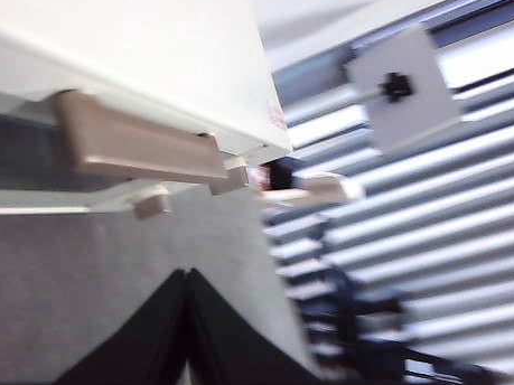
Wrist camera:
**Question:** Is the oven at pixel [44, 3] positioned less than 5cm from the arm's fingertips? Write 1 for yes and 0 for no.
**Answer:** 0

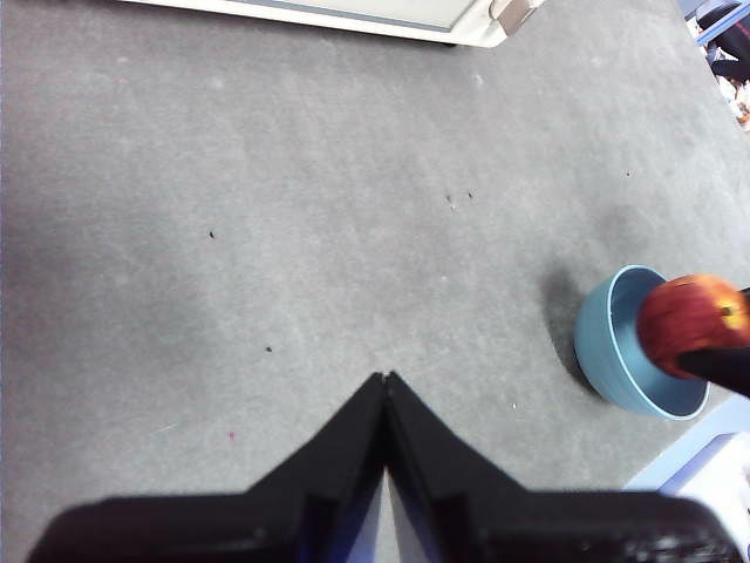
**Question:** Is the apple at pixel [690, 323] positioned less than 50cm from the arm's fingertips? Write 1 for yes and 0 for no.
**Answer:** 1

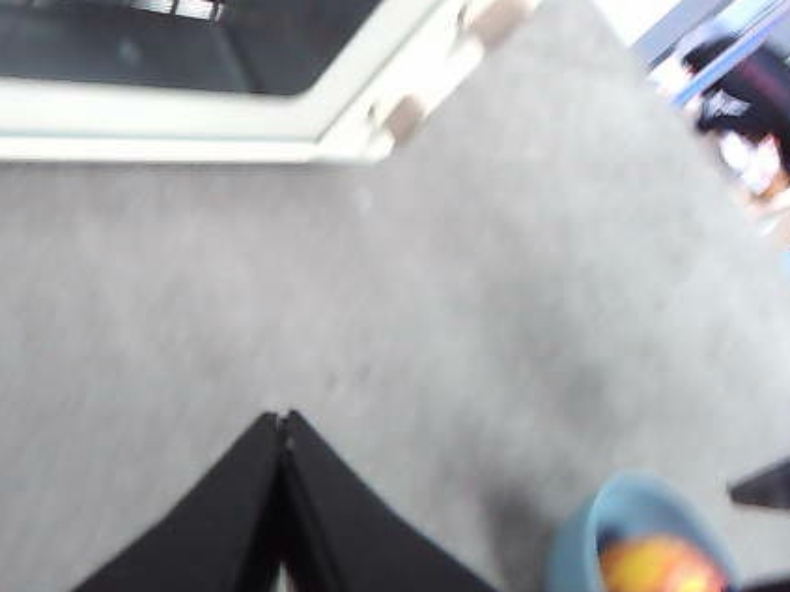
**Question:** Is the bowl at pixel [592, 538] positioned less than 15cm from the arm's fingertips? Write 1 for yes and 0 for no.
**Answer:** 0

